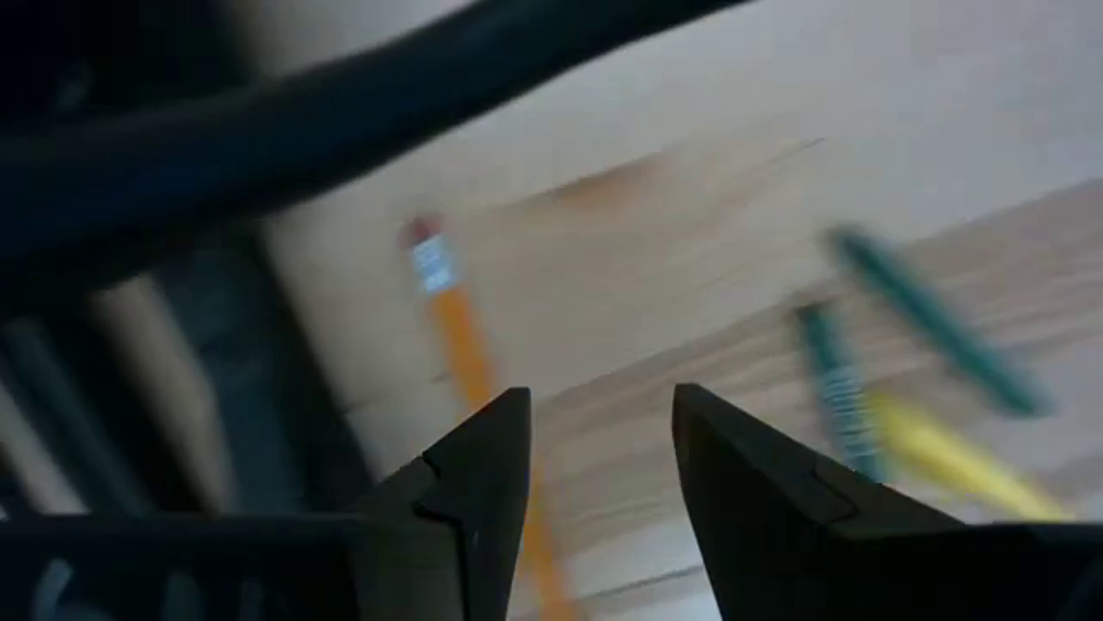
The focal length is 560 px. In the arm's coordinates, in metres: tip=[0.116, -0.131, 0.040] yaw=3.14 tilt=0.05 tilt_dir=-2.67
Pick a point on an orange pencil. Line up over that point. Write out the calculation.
Orange pencil: at (467, 352)
Going straight down, the gripper lands at: (581, 318)
Gap right in the picture ≈ -0.034 m
Gap up in the picture ≈ -0.010 m
Picture right, in the arm's axes = (cos(yaw), sin(yaw)) = (cos(3.14), sin(3.14)) = (-1.000, 0.002)
Picture up, in the arm's axes = (-sin(yaw), cos(yaw)) = (-0.002, -1.000)
Move = gap right · picture right + gap up · picture up = -0.034 · (-1.000, 0.002) + (-0.010) · (-0.002, -1.000) = (0.034, 0.010) m
Goal = tip + move = (0.116, -0.131) + (0.034, 0.010) = (0.150, -0.121) m
Length of the move = √(0.034² + 0.010²) = 0.035 m
Lined up before moving (within 0.02 m)? 0.035 ≥ 0.02, so no
